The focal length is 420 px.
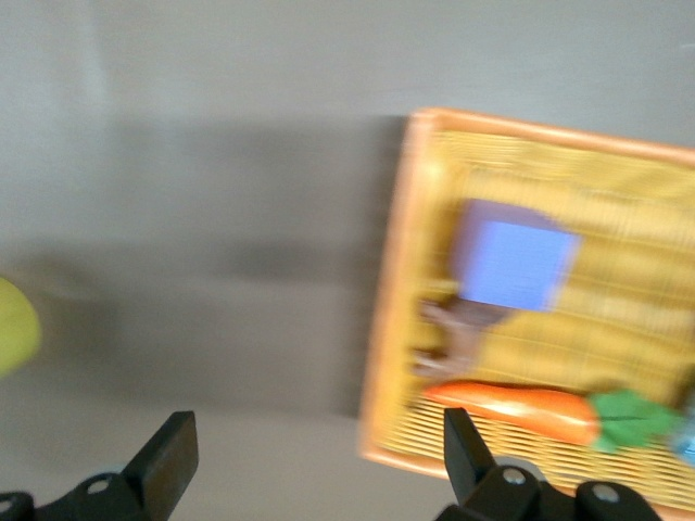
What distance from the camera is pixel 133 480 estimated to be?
11.2 cm

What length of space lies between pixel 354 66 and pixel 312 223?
0.129 m

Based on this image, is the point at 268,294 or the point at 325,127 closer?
the point at 325,127

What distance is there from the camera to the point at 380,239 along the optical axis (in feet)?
1.186

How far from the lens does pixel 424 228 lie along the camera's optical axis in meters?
0.336

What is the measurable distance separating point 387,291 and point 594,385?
9.12 inches

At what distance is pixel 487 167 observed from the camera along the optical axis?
0.328 m

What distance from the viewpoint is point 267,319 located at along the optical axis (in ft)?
1.288

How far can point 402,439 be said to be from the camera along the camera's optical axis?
1.185 feet

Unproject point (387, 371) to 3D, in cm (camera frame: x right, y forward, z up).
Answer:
(3.0, 33.6, -8.8)

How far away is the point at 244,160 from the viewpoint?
35.3cm

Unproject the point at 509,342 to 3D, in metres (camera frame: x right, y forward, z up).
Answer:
(0.144, 0.376, -0.072)

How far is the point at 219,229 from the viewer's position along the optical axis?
373 mm

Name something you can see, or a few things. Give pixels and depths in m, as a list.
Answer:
- tape (12, 327): 0.395 m
- yellow tray (395, 282): 0.301 m

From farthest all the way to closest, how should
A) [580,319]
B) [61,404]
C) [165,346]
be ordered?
[61,404]
[165,346]
[580,319]

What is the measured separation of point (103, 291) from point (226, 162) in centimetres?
17.9

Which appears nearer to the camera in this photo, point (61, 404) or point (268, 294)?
point (268, 294)

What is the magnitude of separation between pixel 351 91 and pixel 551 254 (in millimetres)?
193
